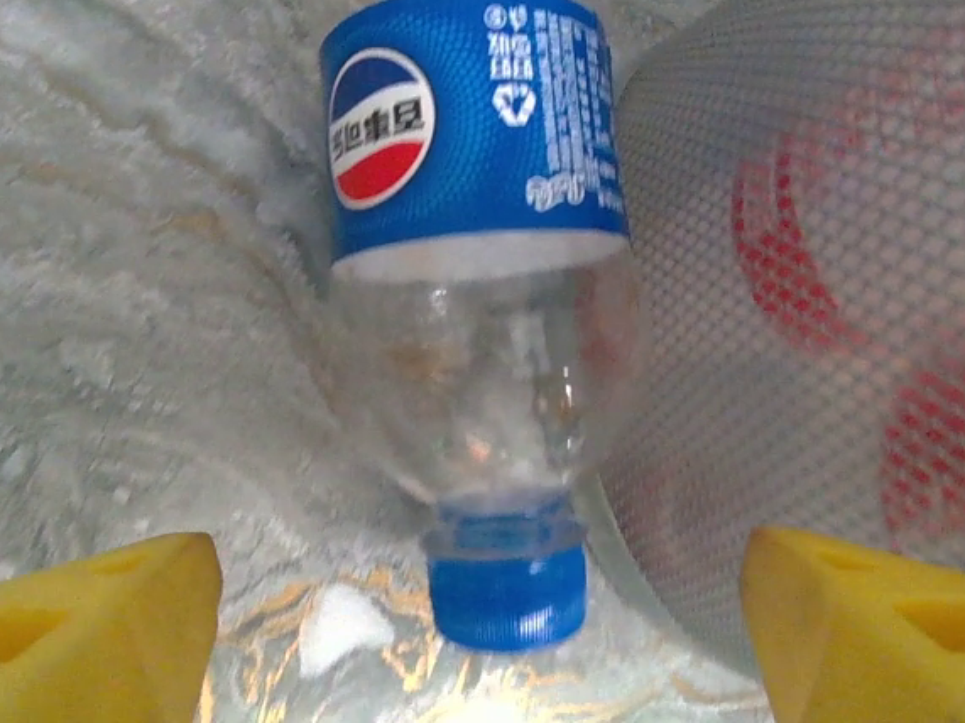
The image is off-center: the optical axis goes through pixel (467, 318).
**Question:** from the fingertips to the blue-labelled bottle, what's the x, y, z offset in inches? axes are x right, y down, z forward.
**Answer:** (0.0, -2.6, 0.4)

